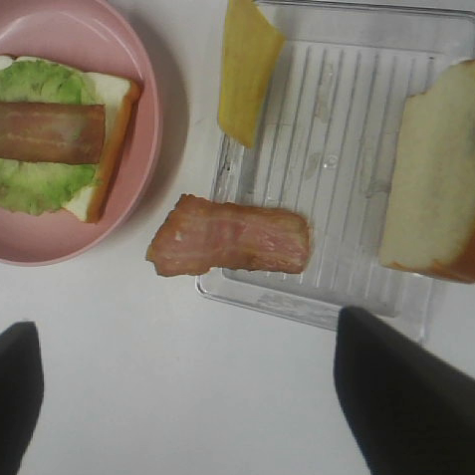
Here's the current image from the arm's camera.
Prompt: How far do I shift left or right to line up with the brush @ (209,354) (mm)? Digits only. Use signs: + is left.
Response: Not in view

